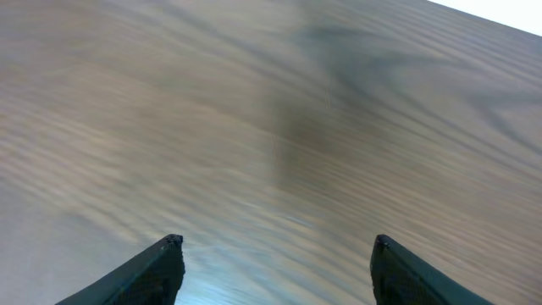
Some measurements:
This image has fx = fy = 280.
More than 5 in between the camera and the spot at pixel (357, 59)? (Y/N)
Y
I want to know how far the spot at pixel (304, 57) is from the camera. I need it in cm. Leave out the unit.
29.0
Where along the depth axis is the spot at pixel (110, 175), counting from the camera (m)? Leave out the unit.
0.260
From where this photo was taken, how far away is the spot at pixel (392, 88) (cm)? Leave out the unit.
28.3
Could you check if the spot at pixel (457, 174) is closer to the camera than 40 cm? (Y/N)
Y
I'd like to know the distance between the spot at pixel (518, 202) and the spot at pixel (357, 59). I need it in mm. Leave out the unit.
207
